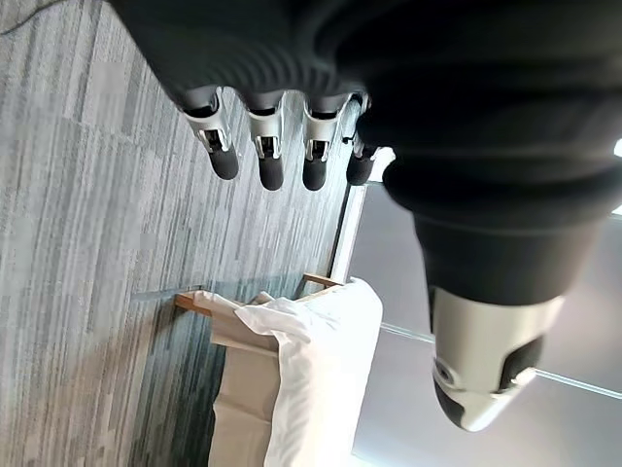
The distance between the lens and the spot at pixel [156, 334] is 37.4 in.
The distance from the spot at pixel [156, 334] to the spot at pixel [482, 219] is 42.1 in.
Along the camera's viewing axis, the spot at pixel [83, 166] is 25.8 in out.
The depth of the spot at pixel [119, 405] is 34.8 in.
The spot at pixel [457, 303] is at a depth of 3.2 in.
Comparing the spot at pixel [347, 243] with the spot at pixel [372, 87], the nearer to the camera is the spot at pixel [372, 87].
